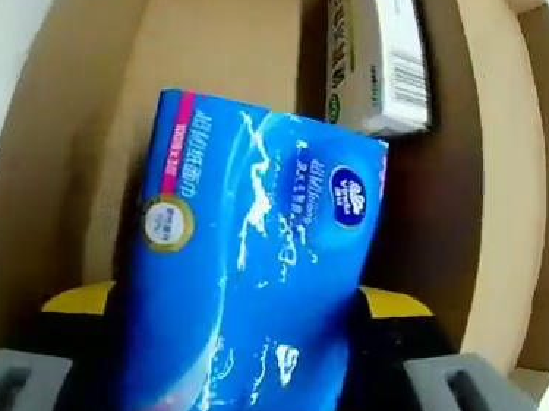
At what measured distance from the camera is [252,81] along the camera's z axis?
16.4 cm

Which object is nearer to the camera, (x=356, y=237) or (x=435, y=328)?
(x=435, y=328)

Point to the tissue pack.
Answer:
(239, 265)

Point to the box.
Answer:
(27, 177)

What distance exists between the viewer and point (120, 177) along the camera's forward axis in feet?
0.470

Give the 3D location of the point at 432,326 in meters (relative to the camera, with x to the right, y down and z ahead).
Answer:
(0.050, 0.040, 0.083)

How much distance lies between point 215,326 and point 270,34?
6.45 inches

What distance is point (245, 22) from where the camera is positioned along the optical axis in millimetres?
165

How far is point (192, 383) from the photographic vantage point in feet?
0.299

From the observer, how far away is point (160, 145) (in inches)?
3.80

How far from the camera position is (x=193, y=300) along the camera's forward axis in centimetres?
9.5

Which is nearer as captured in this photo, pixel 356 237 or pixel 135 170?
pixel 356 237

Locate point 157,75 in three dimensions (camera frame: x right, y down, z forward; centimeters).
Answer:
(-6.3, -7.1, 14.9)

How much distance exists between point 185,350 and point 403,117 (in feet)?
0.392

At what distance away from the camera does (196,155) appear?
9.7 cm

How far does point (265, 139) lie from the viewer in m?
0.103

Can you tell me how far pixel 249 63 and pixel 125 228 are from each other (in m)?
0.116

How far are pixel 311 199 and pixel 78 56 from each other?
100 mm

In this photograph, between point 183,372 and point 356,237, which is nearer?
point 183,372
